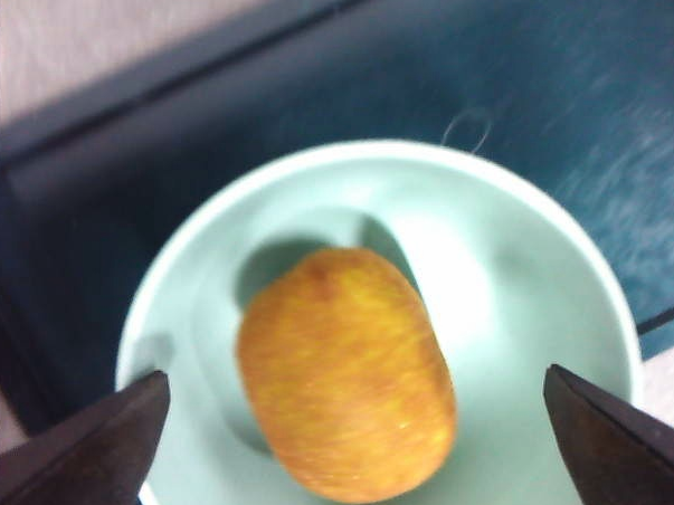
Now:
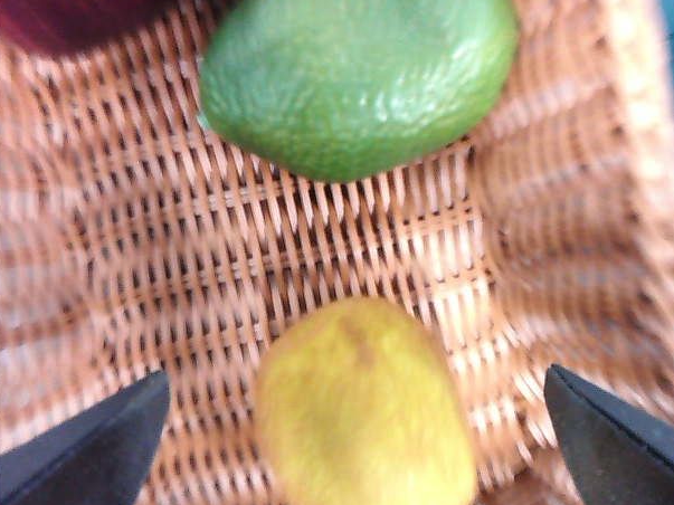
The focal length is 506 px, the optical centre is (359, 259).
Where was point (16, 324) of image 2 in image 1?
out of view
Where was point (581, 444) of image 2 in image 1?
on the gripper
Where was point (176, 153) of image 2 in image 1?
out of view
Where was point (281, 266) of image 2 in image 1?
out of view
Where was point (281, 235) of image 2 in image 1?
out of view
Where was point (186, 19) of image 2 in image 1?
out of view
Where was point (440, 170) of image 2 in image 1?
out of view
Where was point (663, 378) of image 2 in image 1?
out of view
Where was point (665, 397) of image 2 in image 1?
out of view
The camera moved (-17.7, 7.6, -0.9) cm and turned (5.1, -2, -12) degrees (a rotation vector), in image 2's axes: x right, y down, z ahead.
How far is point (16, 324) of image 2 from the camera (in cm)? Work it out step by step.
Same point in image 1: out of view, so can't triangulate
Depth ≈ 14.4 cm
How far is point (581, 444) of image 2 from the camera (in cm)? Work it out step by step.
Same point in image 1: it moves with the camera, so can't triangulate
Depth ≈ 10.4 cm
